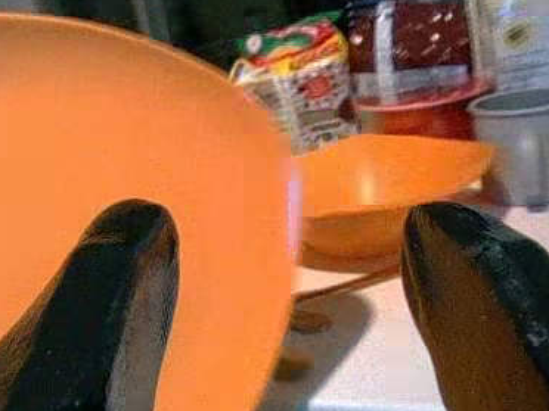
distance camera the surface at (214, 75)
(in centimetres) 26.8 cm.
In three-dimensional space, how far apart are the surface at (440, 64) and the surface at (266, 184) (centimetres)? 41.4 cm.
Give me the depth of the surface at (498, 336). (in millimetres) 70 mm.
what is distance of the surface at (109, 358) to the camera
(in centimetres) 6.1 cm.
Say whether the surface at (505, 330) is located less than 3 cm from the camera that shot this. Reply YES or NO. NO.
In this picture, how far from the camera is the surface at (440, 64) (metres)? 0.617 m.
